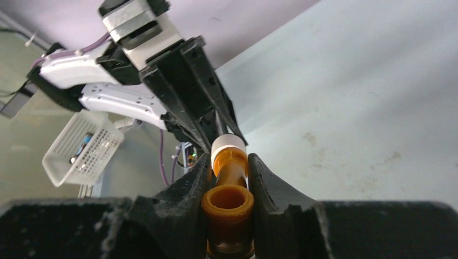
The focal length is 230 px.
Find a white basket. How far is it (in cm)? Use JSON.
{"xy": [81, 172], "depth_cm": 74.6}
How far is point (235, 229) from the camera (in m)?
0.094
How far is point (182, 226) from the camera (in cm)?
6.1
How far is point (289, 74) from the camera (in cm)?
58.3
